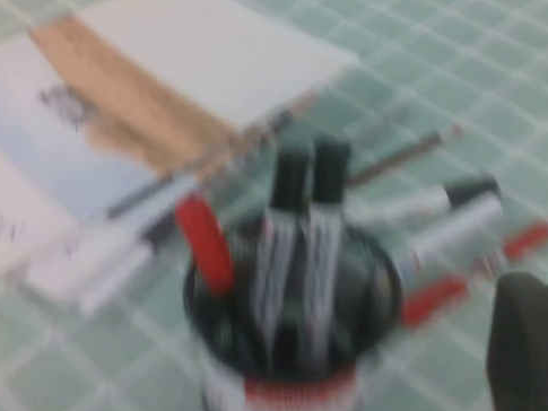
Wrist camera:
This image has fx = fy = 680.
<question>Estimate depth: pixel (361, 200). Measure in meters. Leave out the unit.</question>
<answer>0.460</answer>
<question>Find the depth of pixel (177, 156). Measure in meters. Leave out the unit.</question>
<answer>0.465</answer>
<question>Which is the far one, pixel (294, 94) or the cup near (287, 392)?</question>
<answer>pixel (294, 94)</answer>
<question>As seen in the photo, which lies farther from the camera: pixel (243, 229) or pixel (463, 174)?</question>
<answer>pixel (463, 174)</answer>
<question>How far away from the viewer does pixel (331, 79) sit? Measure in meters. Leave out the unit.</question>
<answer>0.545</answer>
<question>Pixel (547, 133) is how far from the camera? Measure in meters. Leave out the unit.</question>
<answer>0.514</answer>
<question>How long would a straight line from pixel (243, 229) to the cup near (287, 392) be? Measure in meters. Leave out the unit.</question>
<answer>0.076</answer>
